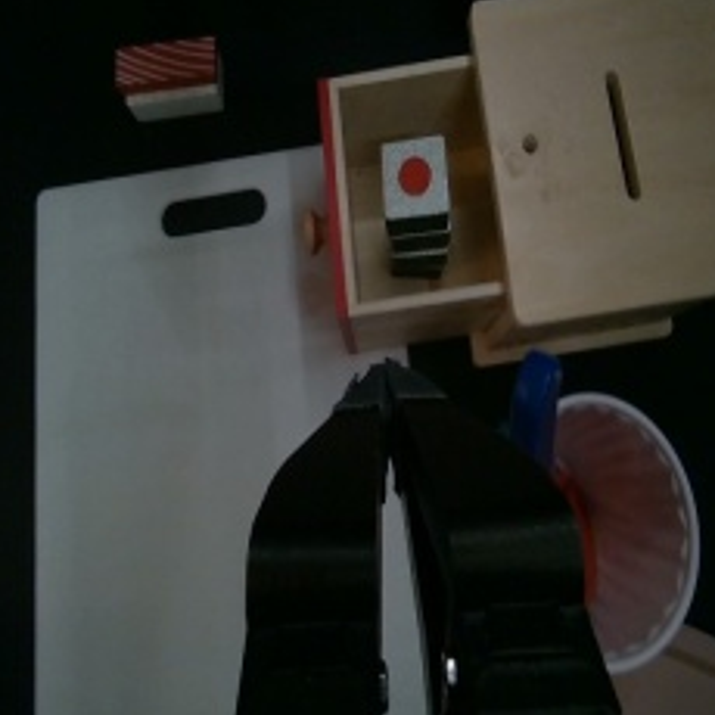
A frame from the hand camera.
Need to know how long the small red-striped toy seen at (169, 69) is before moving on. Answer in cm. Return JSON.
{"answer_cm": 7.2}

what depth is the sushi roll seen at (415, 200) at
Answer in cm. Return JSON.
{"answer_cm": 27.0}

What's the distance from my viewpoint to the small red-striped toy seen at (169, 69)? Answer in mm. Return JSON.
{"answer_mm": 345}

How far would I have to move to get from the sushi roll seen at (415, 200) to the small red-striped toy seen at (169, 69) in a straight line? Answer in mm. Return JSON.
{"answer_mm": 202}

